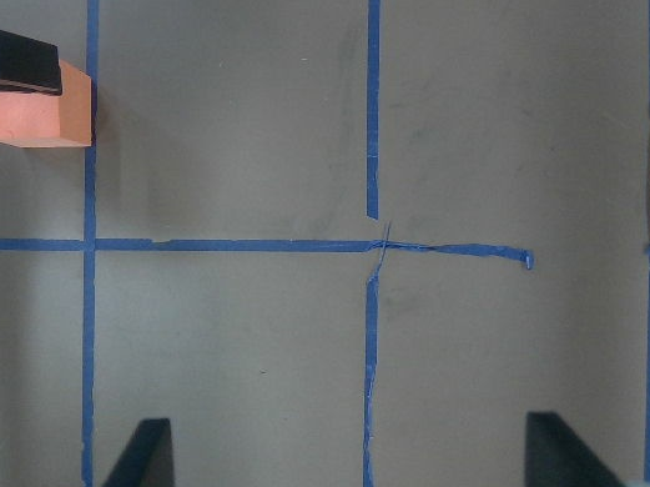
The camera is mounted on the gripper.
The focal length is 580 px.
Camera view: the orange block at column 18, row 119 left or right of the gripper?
left
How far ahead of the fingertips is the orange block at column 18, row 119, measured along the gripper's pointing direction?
28.4 centimetres
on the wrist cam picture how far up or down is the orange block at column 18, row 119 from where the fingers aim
10.5 centimetres up
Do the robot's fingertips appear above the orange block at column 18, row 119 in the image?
no
